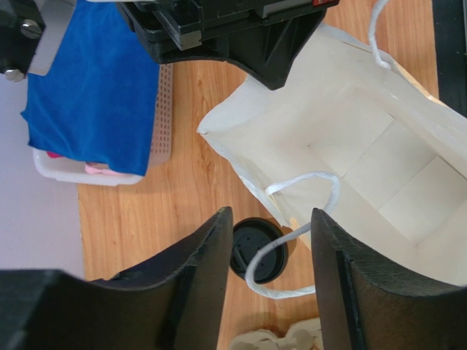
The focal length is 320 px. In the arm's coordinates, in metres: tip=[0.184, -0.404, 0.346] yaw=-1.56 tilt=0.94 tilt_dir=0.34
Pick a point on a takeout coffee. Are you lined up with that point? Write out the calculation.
Takeout coffee: pixel (255, 251)
Going straight down, the gripper lands at: (366, 192)
Error right in the picture ≈ -0.124 m
Error up in the picture ≈ -0.077 m
Picture right, in the arm's axes = (cos(yaw), sin(yaw)) = (cos(-1.56), sin(-1.56)) = (0.011, -1.000)
Picture up, in the arm's axes = (-sin(yaw), cos(yaw)) = (1.000, 0.011)
Move = error right × picture right + error up × picture up = -0.124 × (0.011, -1.000) + (-0.077) × (1.000, 0.011) = (-0.078, 0.123) m
New position = tip + move = (0.184, -0.404) + (-0.078, 0.123) = (0.106, -0.281) m
Length of the move = √((-0.078)² + 0.123²) = 0.146 m
Lined up (within 0.02 m)? 0.146 ≥ 0.02, so no
